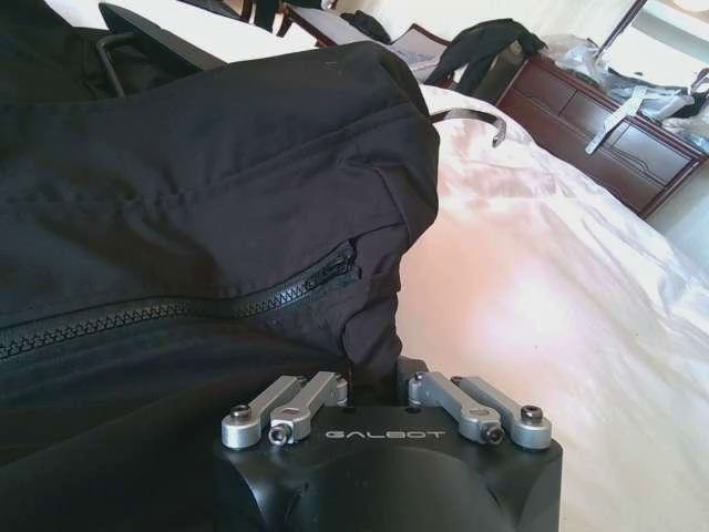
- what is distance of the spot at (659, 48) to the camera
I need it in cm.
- Roughly 261.8 cm.
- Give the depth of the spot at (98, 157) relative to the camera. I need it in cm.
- 21.3 cm.
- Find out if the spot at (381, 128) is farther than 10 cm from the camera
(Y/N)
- Y
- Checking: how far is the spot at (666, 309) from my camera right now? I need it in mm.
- The spot at (666, 309) sits about 685 mm away.
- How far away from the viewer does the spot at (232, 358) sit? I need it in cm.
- Somewhere near 18.0 cm.
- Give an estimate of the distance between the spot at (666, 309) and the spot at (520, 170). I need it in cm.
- Straight line: 37.0 cm.
